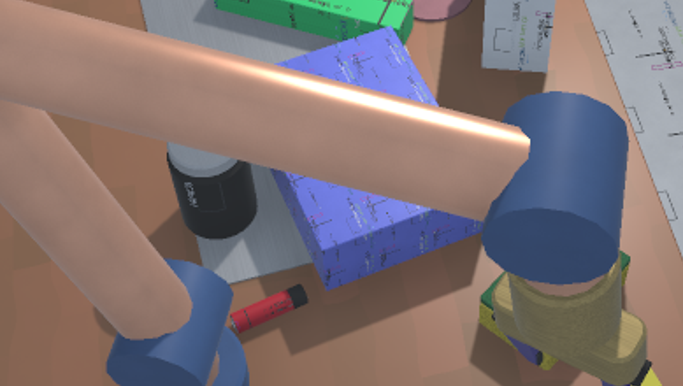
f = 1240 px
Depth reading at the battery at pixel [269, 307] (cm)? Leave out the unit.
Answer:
105.4
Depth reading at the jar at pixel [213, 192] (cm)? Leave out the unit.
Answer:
105.0
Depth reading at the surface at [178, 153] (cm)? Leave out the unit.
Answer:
103.6
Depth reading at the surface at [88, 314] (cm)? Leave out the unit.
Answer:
108.0
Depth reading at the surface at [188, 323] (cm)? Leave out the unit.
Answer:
92.6
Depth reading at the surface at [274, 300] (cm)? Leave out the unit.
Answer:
105.7
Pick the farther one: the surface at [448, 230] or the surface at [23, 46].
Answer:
surface at [448, 230]
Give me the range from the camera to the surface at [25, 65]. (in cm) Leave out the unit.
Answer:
68.3
